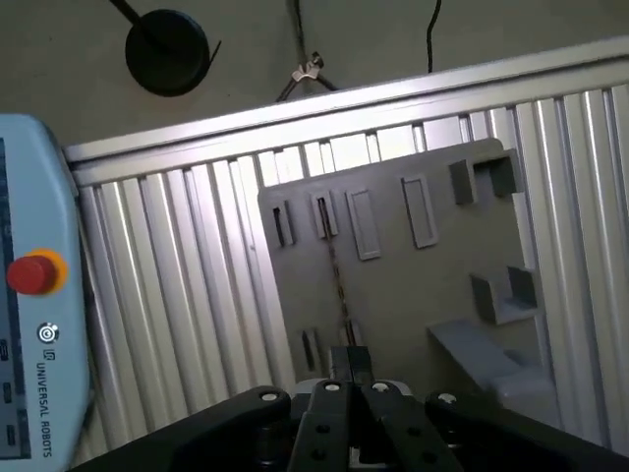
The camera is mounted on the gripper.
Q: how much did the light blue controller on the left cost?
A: can't tell from the photo
Q: Tell me how much more distant the spot at pixel 169,296 is than the red button near 31,271. (in millimeters) Answer in a sentence.
A: Seen from the camera, the spot at pixel 169,296 lies further off than the red button near 31,271 by about 53 mm.
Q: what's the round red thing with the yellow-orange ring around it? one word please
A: button
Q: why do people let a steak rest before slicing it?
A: resting helps the meat hold on to its juices when you cut it.
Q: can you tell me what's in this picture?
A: a grey plate with raised slots and brackets sits on a ridged metal table in front of a black gripper, with part of a light blue universal robots controller on the left.
